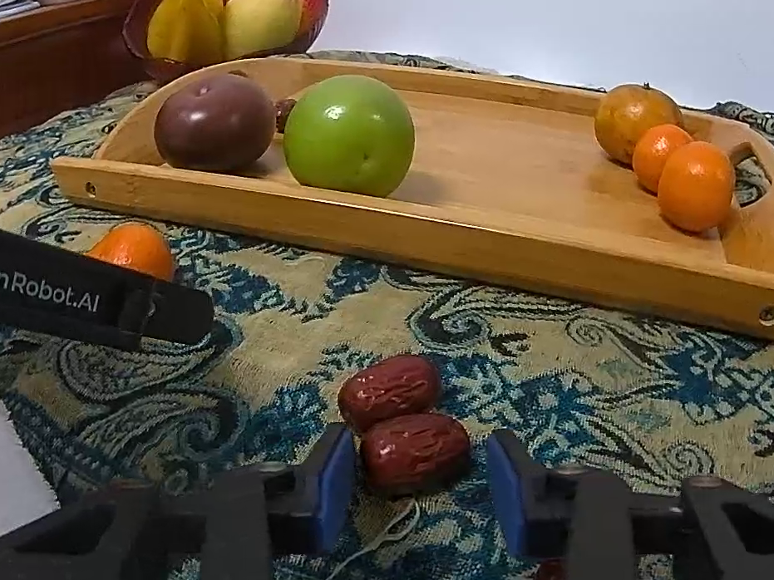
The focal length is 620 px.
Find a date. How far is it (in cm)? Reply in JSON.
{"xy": [410, 454], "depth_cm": 16.4}
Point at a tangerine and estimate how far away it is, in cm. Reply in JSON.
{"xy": [697, 184], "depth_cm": 26.1}
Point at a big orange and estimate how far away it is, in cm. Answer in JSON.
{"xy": [133, 244], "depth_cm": 21.6}
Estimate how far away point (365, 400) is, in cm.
17.9
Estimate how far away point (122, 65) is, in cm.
62.2
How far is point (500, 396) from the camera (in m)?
0.20
